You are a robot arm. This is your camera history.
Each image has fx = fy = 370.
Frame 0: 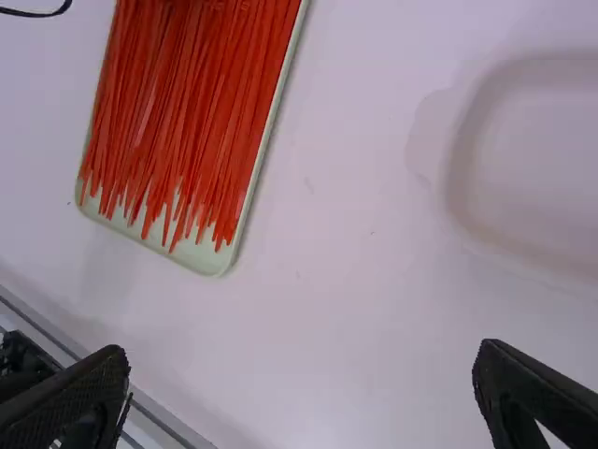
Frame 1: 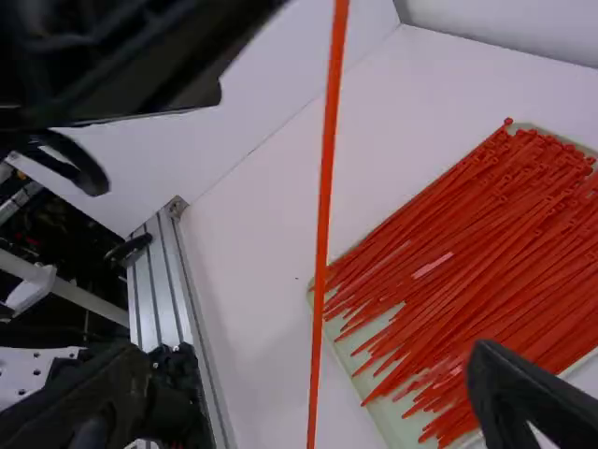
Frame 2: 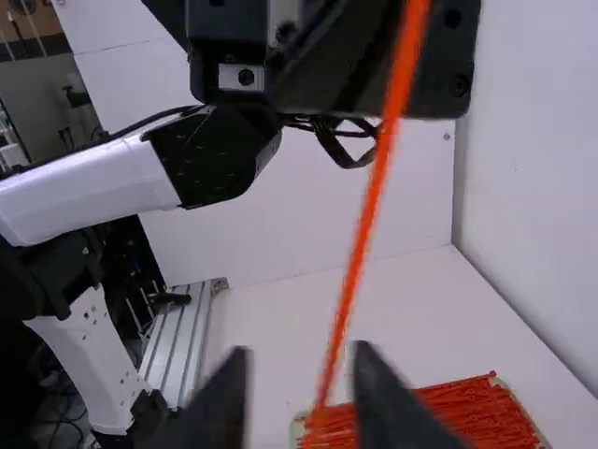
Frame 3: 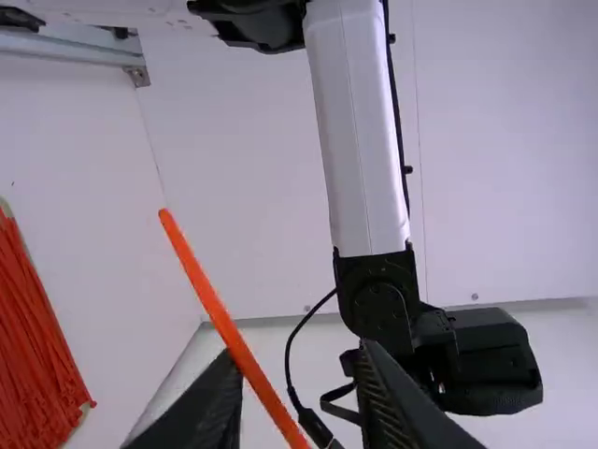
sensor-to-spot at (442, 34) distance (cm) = 71
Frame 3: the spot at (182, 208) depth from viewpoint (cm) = 90
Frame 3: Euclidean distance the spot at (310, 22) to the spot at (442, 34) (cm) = 59
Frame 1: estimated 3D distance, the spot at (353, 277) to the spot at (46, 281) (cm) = 90
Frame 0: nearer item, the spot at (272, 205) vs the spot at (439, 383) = spot at (439, 383)
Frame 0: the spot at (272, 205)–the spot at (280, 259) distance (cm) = 5
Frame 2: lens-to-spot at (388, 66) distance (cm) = 10
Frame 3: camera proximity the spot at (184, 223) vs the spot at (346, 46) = spot at (346, 46)
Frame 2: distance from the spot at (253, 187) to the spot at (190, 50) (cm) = 74
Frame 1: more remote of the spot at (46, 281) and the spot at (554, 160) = spot at (46, 281)
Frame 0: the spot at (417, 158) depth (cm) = 25
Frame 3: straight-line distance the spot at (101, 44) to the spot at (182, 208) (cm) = 38
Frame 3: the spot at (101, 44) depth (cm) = 66
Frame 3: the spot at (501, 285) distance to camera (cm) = 87
